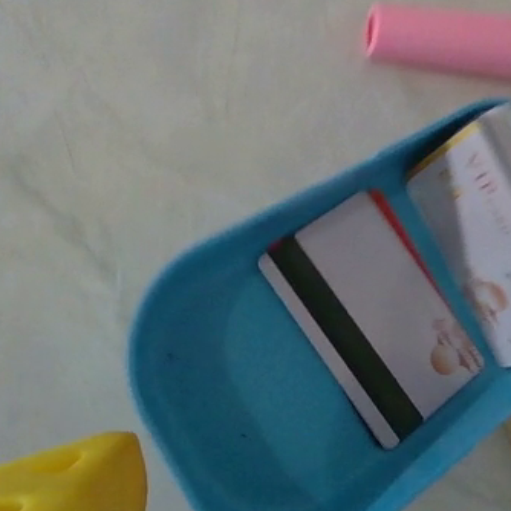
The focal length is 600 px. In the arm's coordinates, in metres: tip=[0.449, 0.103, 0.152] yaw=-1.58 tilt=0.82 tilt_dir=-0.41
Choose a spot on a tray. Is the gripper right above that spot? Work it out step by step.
Tray: at (202, 390)
Spot straight below the gripper: (207, 436)
Gap right in the image ≈ -0.002 m
Gap up in the image ≈ 0.015 m
Image right, in the arm's axes = (cos(yaw), sin(yaw)) = (cos(-1.58), sin(-1.58)) = (-0.009, -1.000)
Image up, in the arm's axes = (-sin(yaw), cos(yaw)) = (1.000, -0.009)
Move = gap right × image right + gap up × image up = -0.002 × (-0.009, -1.000) + 0.015 × (1.000, -0.009) = (0.015, 0.002) m
New position = tip + move = (0.449, 0.103) + (0.015, 0.002) = (0.464, 0.105) m
Length of the move = √(0.015² + 0.002²) = 0.015 m
Lined up (within 0.02 m)? 0.015 < 0.02, so yes
